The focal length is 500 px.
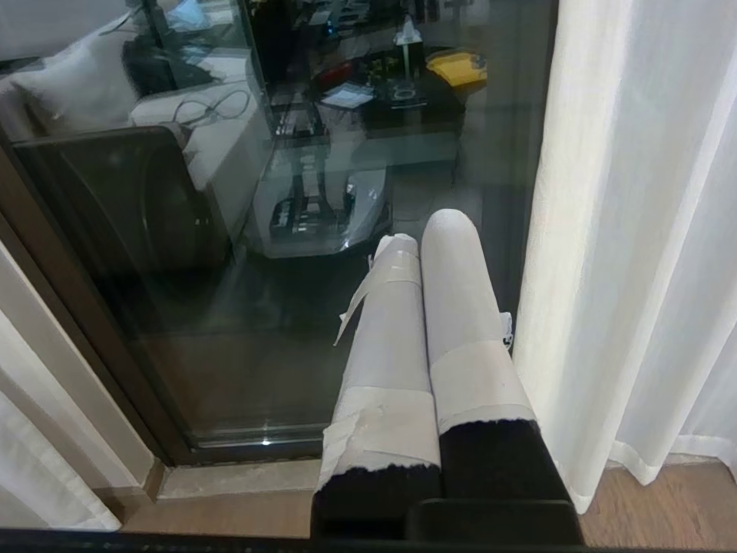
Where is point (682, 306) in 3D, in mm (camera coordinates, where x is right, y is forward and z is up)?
(579, 886, -56)

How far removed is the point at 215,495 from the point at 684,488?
121.8cm

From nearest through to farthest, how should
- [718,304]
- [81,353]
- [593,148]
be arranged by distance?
[593,148]
[718,304]
[81,353]

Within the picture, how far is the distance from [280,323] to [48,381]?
1.615ft

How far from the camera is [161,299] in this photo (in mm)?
1063

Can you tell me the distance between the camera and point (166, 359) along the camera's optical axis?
46.53 inches

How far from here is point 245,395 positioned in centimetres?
127.6

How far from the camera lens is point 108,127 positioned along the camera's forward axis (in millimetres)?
815

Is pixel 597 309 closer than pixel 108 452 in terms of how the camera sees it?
Yes

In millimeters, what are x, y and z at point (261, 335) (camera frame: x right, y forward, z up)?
(-245, 1137, -136)

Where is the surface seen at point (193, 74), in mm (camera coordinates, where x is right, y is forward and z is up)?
(-269, 762, 310)

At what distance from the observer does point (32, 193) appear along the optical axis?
86.2 centimetres

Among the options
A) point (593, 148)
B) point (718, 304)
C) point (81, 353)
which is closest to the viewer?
point (593, 148)

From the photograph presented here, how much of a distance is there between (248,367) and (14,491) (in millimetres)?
579

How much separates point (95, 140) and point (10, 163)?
0.469ft

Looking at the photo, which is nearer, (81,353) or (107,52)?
(107,52)

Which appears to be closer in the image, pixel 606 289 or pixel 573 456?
pixel 606 289

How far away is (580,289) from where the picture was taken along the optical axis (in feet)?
2.744

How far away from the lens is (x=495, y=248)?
96.0cm

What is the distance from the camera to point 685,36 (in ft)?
1.872

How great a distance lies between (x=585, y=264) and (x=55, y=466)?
3.899 feet

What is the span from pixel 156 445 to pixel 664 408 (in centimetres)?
127.6

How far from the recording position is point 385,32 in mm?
720
